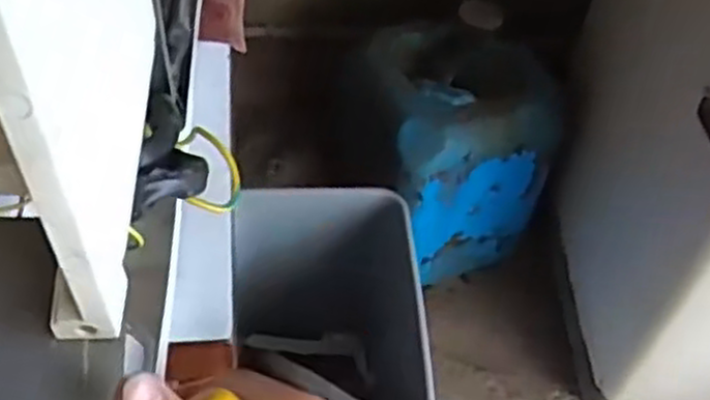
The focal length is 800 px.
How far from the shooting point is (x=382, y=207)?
3.139 feet

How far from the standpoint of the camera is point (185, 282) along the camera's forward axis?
0.456 m

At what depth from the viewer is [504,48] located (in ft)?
3.784

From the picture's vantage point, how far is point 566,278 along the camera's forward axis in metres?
1.292

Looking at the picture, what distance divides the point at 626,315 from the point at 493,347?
273 millimetres

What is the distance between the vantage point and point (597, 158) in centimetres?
118.3

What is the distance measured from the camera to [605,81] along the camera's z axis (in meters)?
1.157

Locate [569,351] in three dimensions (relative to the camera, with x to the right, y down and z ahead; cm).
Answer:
(33.0, 23.4, 125.3)

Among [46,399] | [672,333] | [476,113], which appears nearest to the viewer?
[46,399]

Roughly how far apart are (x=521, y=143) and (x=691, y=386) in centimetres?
38.3

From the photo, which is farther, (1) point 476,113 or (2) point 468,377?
(2) point 468,377

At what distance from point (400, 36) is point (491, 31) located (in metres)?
0.132

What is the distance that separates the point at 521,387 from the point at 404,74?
1.705 feet

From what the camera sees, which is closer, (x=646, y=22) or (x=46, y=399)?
(x=46, y=399)

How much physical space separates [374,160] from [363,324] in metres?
0.263

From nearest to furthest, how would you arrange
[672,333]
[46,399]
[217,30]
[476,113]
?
[46,399]
[217,30]
[672,333]
[476,113]

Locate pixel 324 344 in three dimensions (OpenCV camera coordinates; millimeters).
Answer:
(-45, 212, 1174)

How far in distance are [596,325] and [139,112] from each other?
3.152 feet

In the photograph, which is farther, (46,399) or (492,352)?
(492,352)

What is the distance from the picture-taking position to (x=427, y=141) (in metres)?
1.092

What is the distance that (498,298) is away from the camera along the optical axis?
1.331 meters

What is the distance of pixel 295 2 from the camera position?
139.9 centimetres

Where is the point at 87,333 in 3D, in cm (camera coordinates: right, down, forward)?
(-10.3, 5.1, 30.6)
